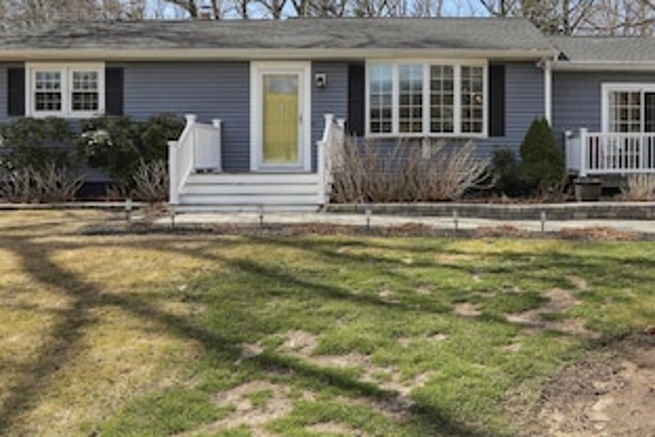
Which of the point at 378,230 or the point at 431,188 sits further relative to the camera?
the point at 431,188

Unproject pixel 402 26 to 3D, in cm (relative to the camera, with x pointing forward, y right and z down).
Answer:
(1338, 167, -432)

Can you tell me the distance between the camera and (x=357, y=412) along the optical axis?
3375 mm

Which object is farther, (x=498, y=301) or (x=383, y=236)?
(x=383, y=236)

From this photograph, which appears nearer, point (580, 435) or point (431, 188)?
point (580, 435)

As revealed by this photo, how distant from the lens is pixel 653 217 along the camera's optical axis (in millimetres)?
8909

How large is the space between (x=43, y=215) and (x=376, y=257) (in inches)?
249

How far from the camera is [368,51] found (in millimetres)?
11467

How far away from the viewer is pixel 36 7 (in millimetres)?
28213

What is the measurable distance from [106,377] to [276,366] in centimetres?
100

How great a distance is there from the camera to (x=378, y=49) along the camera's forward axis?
11.4 meters

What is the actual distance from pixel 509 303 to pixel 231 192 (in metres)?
6.75

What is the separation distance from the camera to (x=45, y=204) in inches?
453

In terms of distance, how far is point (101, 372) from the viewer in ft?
14.0

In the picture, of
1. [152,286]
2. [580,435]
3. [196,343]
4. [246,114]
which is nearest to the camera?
[580,435]

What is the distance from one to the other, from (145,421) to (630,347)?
2854 millimetres

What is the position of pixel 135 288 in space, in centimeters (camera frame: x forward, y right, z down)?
(590, -159, 57)

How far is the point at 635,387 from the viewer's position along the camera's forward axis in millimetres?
3254

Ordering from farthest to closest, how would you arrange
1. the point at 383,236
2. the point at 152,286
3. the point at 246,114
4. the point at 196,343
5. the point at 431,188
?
the point at 246,114 → the point at 431,188 → the point at 383,236 → the point at 152,286 → the point at 196,343

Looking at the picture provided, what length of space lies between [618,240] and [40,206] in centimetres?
920

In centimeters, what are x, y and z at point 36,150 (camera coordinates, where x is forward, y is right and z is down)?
(1243, -512, -132)

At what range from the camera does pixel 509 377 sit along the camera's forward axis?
3.53 m

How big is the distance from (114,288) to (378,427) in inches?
137
